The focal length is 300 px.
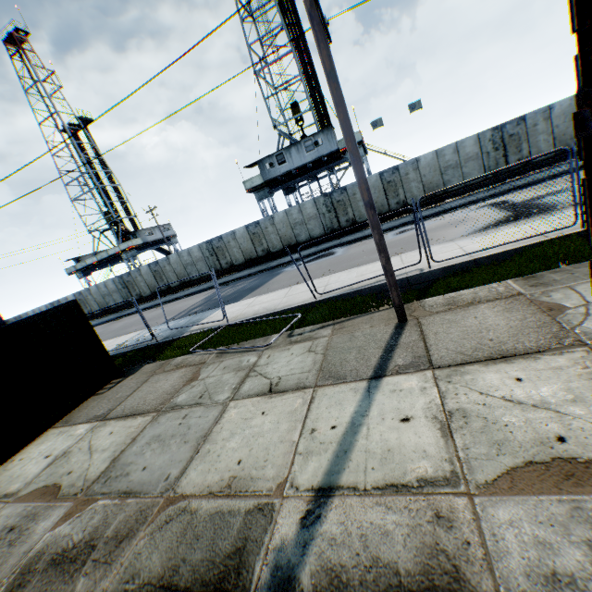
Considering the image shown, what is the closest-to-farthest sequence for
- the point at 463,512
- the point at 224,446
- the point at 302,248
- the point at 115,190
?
the point at 463,512 < the point at 224,446 < the point at 302,248 < the point at 115,190

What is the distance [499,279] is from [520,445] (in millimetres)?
4833

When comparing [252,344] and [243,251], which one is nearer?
[252,344]

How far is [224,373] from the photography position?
24.7 feet

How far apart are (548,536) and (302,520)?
86.8 inches

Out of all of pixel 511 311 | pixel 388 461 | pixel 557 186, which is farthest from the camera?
pixel 557 186

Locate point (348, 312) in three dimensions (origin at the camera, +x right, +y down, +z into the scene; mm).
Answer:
(1505, 466, 8523)

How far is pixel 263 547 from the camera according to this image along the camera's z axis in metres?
3.14

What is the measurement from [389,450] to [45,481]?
6.72 metres

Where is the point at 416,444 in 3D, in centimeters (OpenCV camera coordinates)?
(147, 181, 361)

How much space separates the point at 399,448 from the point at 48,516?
5722mm

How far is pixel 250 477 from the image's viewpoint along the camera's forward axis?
13.4 ft

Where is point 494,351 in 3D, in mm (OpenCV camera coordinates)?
(3119, 865, 4652)

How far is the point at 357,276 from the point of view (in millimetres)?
11273

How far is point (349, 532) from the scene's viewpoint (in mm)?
2965

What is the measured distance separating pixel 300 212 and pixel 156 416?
18.9 meters

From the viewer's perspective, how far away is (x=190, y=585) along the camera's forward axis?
10.0ft

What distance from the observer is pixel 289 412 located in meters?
5.10

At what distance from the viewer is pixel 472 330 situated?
5363 millimetres

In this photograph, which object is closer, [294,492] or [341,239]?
[294,492]

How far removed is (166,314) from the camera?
20.2 meters

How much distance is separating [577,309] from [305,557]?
5457 mm
